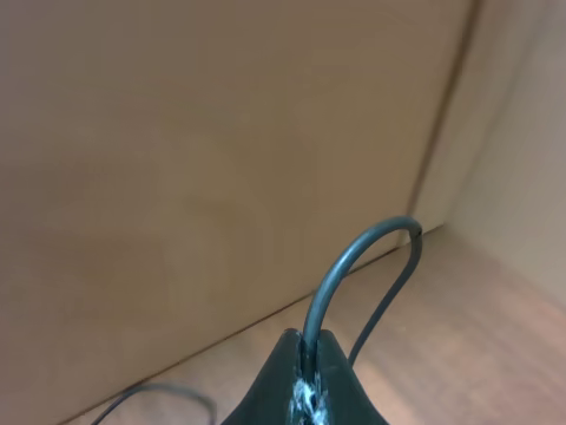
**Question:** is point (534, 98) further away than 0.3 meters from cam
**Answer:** Yep.

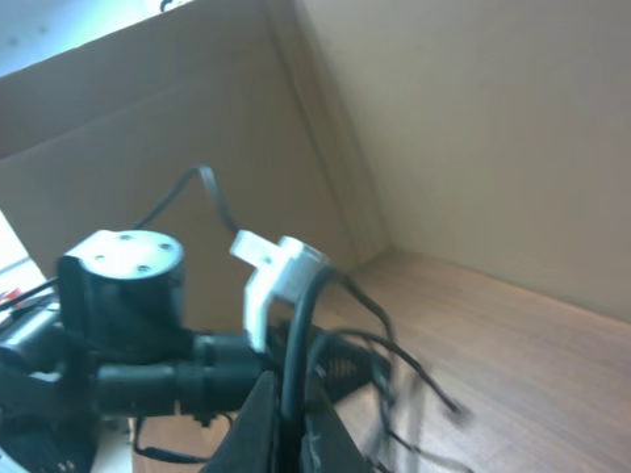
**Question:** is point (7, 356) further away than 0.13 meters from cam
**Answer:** Yep.

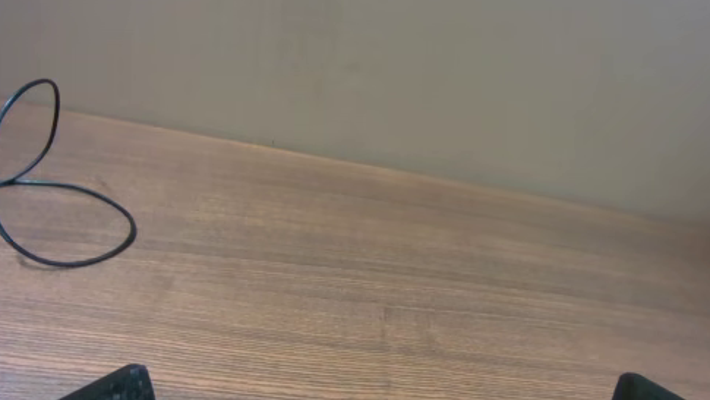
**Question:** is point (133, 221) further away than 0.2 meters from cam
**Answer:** Yep.

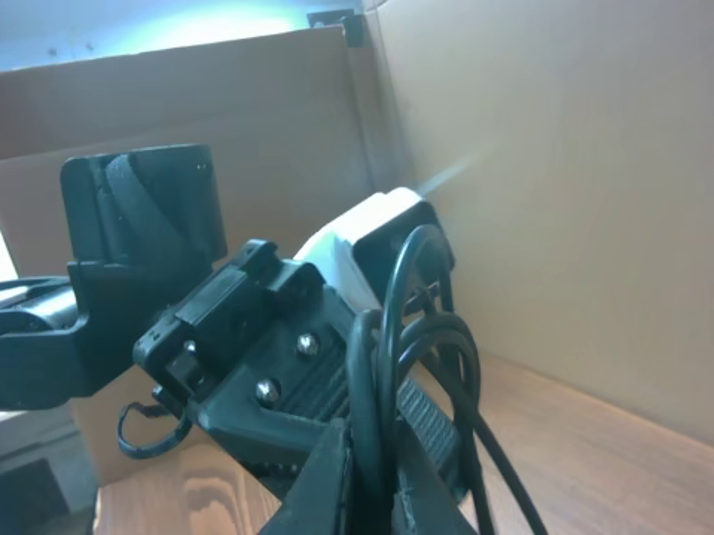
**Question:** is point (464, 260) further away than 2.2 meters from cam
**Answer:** Nope.

